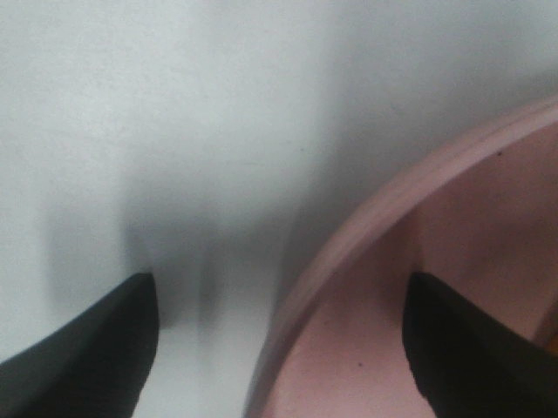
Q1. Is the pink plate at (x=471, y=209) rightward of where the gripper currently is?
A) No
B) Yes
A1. B

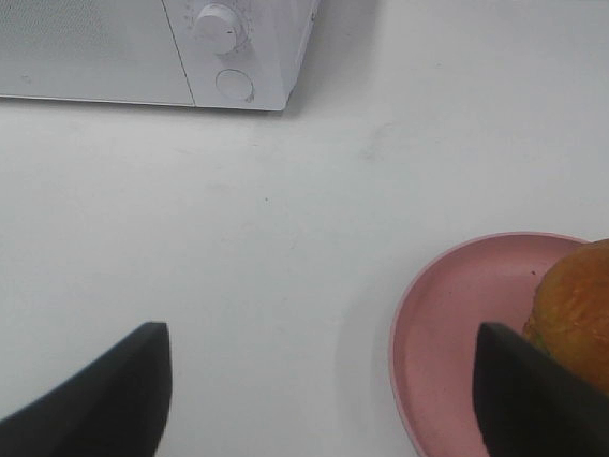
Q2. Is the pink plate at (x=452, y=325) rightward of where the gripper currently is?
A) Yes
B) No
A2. A

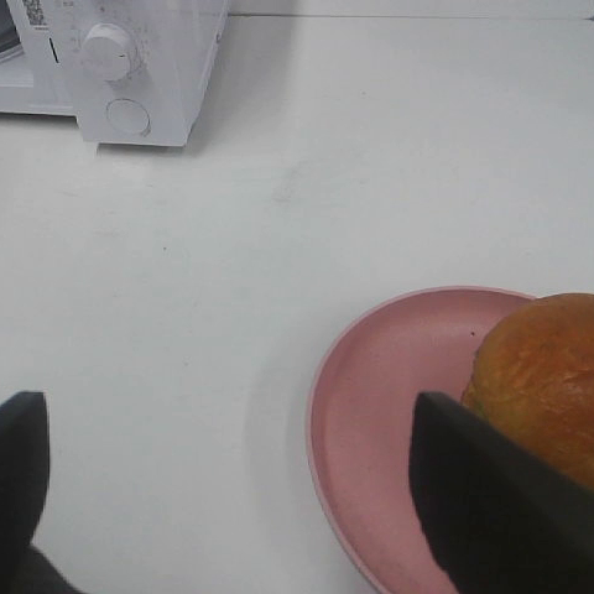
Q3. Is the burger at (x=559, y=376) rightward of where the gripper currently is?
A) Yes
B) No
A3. A

